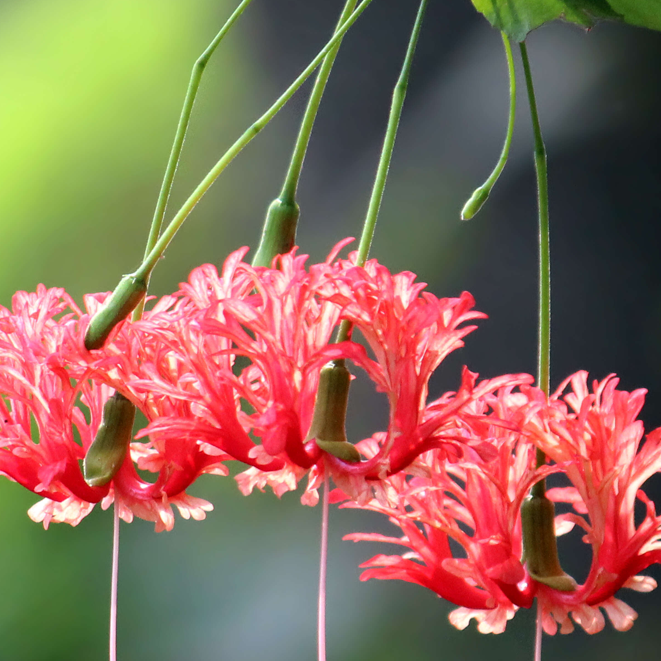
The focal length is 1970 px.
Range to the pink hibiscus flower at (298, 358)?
0.324m
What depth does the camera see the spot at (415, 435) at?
0.326m
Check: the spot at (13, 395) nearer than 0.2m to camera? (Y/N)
N
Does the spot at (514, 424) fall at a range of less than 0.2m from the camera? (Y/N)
N
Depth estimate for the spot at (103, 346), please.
0.331m
